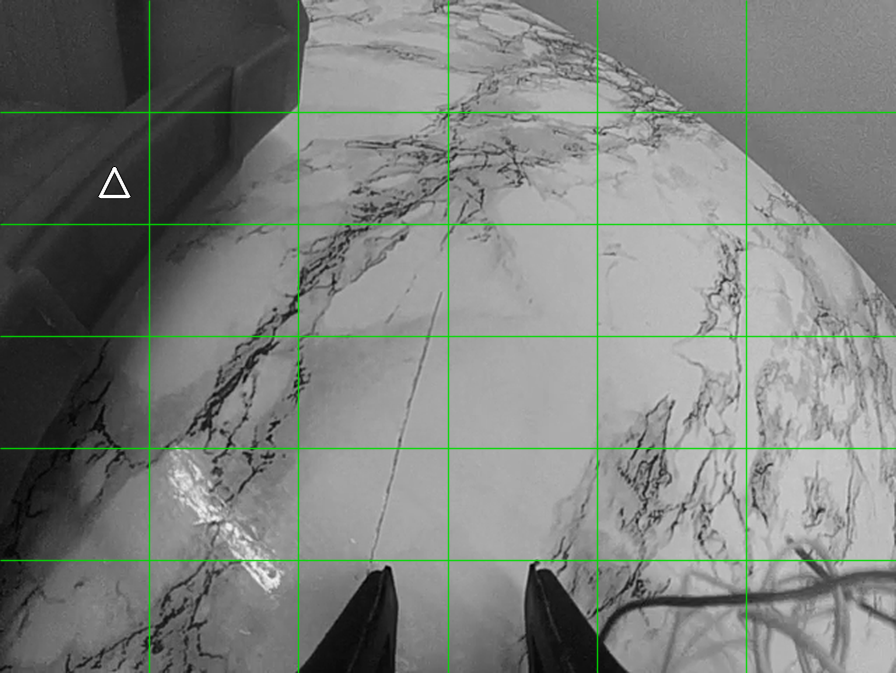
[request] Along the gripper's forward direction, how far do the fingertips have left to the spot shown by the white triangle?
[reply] In the pointing direction, the distance still to close between the jaws and the spot shown by the white triangle is 18 millimeters.
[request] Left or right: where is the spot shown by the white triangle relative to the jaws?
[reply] To bring the tool in line with the spot shown by the white triangle, nudge it left.
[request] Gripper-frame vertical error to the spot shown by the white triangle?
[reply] For the arm to point straight at the spot shown by the white triangle, its up/down shift in the gripper's own frame is 86 millimeters up.
